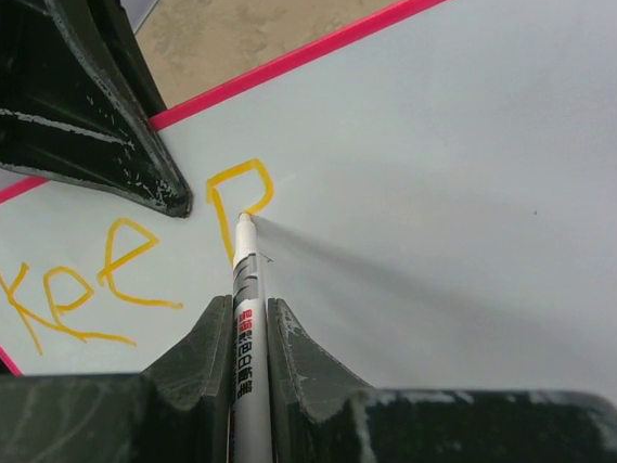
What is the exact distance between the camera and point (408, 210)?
7.26 inches

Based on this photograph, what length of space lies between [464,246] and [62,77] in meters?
0.160

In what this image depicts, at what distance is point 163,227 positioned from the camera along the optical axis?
7.78 inches

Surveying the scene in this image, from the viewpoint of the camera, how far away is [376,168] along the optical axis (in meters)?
0.178

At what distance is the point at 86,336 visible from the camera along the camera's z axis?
229 mm

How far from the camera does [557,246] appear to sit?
0.186 meters

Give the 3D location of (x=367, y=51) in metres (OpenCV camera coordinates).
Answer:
(0.019, -0.060, 0.160)

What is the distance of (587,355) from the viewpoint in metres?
0.206

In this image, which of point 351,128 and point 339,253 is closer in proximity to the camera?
point 351,128

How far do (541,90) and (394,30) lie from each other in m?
0.052

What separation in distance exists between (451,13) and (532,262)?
9.8 cm

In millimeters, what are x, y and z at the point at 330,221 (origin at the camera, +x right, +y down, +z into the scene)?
(8, -4, 189)

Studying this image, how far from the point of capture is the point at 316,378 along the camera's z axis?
0.270 feet

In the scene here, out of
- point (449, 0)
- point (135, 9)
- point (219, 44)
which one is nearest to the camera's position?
point (449, 0)

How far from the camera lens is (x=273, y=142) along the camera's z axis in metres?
0.177

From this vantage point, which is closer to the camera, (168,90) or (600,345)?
(600,345)

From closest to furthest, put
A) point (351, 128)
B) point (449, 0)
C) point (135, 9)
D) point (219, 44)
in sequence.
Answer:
point (449, 0) < point (351, 128) < point (219, 44) < point (135, 9)

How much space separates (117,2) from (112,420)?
17.5cm

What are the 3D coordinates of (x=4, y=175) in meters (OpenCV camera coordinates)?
(-0.430, -0.080, 0.622)

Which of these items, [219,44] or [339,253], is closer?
[339,253]

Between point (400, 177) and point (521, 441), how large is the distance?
150 millimetres

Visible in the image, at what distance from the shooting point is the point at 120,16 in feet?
0.543

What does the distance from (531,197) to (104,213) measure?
17.0 centimetres
